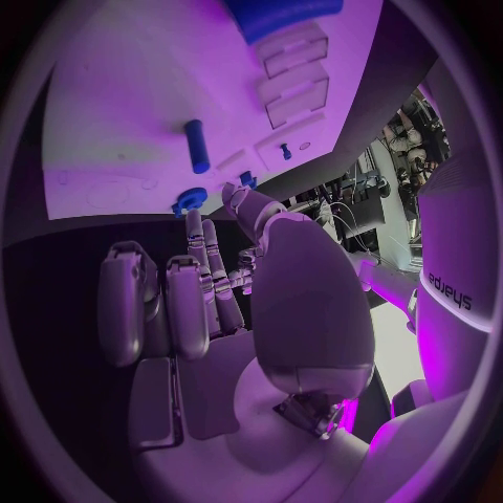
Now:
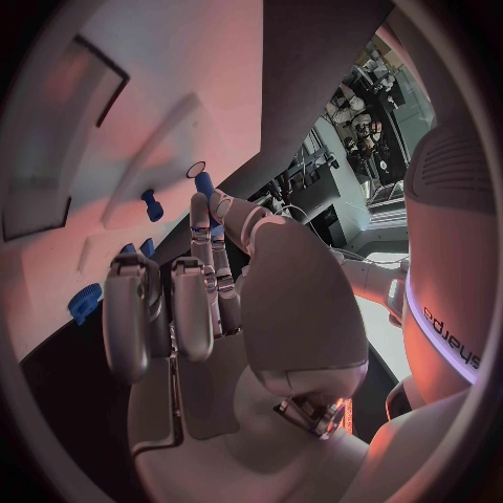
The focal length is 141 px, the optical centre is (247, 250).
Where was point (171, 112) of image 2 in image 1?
[312, 115]
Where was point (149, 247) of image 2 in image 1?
[254, 182]
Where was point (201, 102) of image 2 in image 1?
[322, 116]
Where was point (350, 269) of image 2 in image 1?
[380, 274]
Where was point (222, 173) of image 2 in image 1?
[308, 156]
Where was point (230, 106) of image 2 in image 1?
[329, 121]
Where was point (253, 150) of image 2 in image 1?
[328, 148]
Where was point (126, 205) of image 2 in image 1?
[271, 144]
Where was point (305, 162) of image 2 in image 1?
[357, 179]
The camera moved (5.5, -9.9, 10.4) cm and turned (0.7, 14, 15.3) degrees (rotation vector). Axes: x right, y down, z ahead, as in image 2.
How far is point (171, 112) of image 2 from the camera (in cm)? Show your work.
Same point in image 1: (312, 115)
Lens distortion: too large to triangulate
Estimated depth ≈ 6.1 cm
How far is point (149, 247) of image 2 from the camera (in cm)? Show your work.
Same point in image 1: (254, 182)
Lens distortion: too large to triangulate
Estimated depth ≈ 17.3 cm
